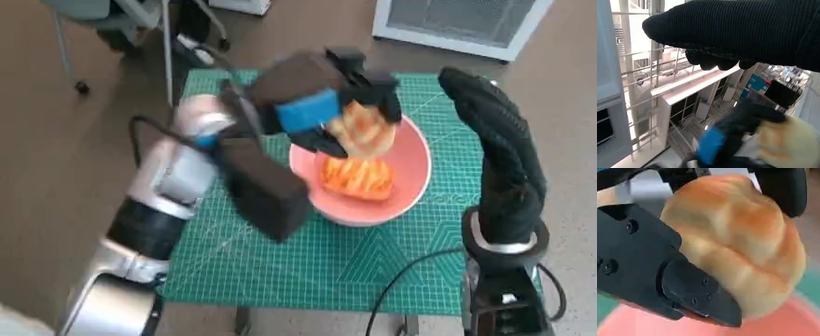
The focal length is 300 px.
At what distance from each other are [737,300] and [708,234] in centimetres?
3.1

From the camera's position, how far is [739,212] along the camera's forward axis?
129 millimetres

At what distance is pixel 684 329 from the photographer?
29.3 cm

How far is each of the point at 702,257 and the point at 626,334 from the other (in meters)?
0.166

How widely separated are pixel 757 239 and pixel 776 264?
16 millimetres

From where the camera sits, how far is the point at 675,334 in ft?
0.951

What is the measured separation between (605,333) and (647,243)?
18.0 cm

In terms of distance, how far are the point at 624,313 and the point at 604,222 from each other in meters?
0.199

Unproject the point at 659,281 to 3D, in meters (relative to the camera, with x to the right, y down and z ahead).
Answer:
(-0.014, 0.008, 0.093)

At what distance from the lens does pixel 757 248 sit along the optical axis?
0.127 meters

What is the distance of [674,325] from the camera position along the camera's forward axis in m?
0.292

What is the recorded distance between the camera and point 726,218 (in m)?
0.128

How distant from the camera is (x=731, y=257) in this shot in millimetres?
124

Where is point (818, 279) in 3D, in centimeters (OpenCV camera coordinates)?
(16.8, 4.3, 44.7)

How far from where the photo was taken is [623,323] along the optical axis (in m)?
0.262

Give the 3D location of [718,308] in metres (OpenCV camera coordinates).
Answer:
(0.004, 0.022, 0.121)

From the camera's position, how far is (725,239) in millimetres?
127
